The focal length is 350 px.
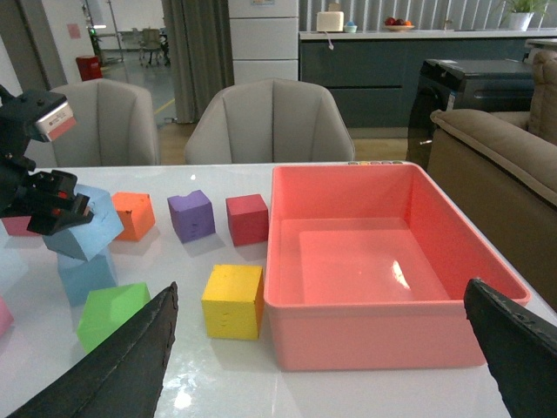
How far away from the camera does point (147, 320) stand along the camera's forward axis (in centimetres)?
8.2

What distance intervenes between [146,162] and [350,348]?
870mm

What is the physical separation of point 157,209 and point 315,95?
0.603 meters

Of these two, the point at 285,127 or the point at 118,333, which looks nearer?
the point at 118,333

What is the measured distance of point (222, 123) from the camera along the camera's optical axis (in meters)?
1.049

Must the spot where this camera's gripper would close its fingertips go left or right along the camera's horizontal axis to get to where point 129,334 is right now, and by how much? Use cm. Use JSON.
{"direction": "left", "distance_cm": 4.2}

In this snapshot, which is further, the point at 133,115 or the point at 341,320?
the point at 133,115

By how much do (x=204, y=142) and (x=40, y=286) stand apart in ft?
1.948

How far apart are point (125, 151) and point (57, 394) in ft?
3.718

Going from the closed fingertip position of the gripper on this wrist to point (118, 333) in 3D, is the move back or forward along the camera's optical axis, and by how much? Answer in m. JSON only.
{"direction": "back", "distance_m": 0.022}

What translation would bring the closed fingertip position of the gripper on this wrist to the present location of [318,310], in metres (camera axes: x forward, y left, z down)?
(0.210, -0.027, 0.065)

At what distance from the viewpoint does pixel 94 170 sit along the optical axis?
86.7cm

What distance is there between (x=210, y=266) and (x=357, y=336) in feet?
0.888

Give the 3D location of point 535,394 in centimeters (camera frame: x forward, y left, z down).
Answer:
(7.5, -5.6, 3.9)

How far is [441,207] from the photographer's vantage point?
1.593 feet

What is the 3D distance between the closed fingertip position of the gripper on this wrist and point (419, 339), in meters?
0.287

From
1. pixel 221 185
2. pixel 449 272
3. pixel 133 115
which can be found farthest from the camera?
pixel 133 115

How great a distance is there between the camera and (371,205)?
621 millimetres

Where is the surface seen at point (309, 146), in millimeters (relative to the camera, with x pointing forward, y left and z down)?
(1059, -93, -203)

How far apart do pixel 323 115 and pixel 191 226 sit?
23.89 inches

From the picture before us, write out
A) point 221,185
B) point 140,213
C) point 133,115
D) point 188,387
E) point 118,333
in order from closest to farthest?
point 118,333, point 188,387, point 140,213, point 221,185, point 133,115

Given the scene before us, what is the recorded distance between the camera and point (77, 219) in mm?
375

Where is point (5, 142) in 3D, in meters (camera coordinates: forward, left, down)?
(0.298, 0.237, -0.062)

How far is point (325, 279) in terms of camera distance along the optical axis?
494mm

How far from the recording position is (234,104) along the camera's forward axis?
3.445ft

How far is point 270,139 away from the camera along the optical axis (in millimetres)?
1092

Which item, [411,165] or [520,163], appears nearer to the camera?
[411,165]
